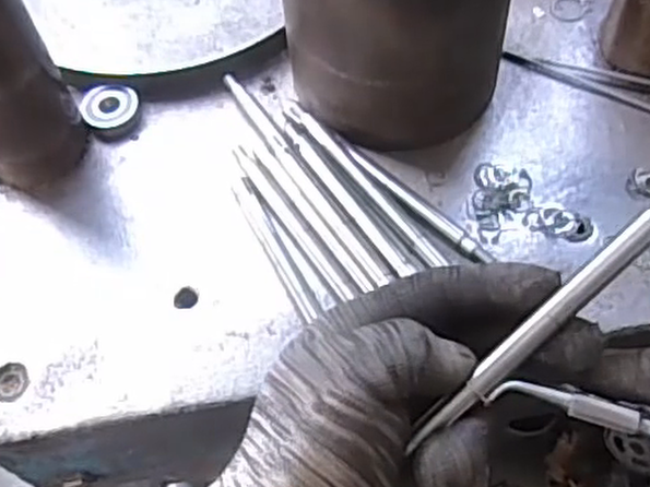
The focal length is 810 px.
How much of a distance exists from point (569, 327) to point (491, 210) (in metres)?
0.170

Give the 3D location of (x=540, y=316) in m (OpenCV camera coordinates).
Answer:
(0.082, 0.028, 0.306)

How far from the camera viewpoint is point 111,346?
0.446 metres

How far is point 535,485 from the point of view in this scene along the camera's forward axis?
2.443ft

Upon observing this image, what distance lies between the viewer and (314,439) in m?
0.273

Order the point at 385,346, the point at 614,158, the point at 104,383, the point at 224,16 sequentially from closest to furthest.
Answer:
the point at 385,346 → the point at 104,383 → the point at 614,158 → the point at 224,16

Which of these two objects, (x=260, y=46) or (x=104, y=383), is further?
(x=260, y=46)

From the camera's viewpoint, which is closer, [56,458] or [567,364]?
[567,364]

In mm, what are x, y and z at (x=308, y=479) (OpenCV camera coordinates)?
(-5, 78, 269)

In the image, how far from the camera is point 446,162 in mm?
490

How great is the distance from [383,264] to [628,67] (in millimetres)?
214

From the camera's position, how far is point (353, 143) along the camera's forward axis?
487 mm

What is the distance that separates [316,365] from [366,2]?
19.3 centimetres

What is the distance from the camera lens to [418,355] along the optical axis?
0.294 meters

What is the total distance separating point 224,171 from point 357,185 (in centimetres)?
8.3

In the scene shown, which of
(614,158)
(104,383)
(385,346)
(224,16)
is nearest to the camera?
(385,346)

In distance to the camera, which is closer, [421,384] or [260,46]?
[421,384]

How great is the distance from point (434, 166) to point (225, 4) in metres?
0.180

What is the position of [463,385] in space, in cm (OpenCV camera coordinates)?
(5.3, 5.5, 30.9)

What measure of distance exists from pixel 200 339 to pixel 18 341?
0.100 metres

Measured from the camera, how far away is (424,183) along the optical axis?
0.482 meters

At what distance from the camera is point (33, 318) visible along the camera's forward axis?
456 millimetres

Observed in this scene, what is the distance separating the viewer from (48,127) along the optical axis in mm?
476
